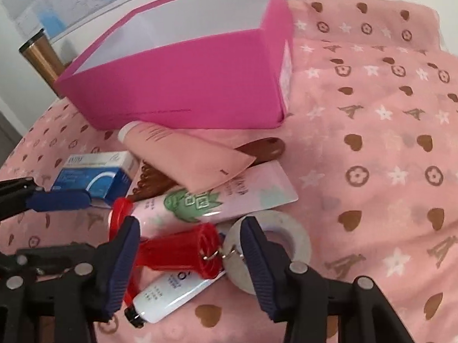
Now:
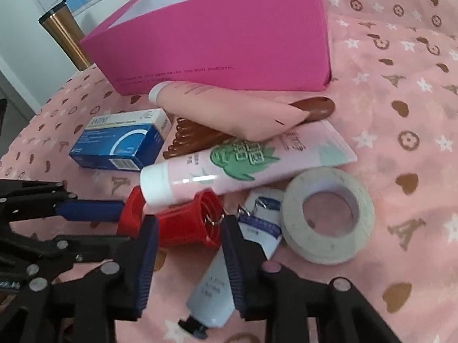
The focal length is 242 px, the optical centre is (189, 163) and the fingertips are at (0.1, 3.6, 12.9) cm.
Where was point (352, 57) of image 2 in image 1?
[311, 89]
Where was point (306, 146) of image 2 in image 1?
[249, 190]
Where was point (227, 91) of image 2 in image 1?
[182, 139]
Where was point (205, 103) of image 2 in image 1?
[163, 151]
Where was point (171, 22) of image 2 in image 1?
[134, 70]
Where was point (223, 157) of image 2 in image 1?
[175, 202]
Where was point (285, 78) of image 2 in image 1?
[239, 119]
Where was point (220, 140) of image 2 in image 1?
[175, 184]
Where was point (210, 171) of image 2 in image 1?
[163, 215]
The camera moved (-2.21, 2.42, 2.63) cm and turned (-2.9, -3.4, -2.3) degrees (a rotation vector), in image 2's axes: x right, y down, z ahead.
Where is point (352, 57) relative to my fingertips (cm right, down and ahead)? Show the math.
In image 1: (311, 89)
Lens distortion: too large to triangulate
Depth by eye ≈ 19.4 cm
Right of the camera ≈ 17.3 cm
Down from the camera ≈ -11.2 cm
Offset = (right, down, depth) − fingertips = (17.3, -11.2, 19.4) − (0.1, 3.6, 12.9) = (17.2, -14.8, 6.5) cm
Is that point where the fingertips would close? no
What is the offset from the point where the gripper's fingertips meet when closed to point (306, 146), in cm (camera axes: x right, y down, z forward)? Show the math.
In image 1: (249, 190)
Lens distortion: too large to triangulate
Depth by eye ≈ 14.2 cm
Right of the camera ≈ 7.5 cm
Down from the camera ≈ -1.1 cm
Offset = (right, down, depth) − fingertips = (7.5, -1.1, 14.2) − (0.1, 3.6, 12.9) = (7.4, -4.7, 1.3) cm
Is that point where the fingertips would close? no
